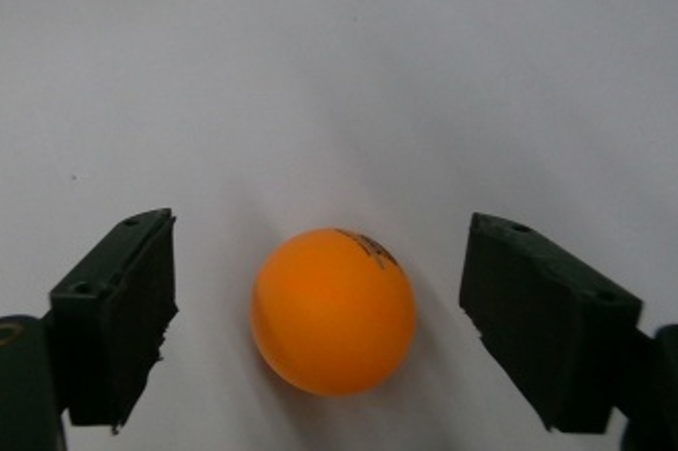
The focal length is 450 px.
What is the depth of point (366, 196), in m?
0.142
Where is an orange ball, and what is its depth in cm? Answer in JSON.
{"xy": [333, 309], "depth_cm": 9.4}
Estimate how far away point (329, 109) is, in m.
0.154
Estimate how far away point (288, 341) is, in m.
0.098
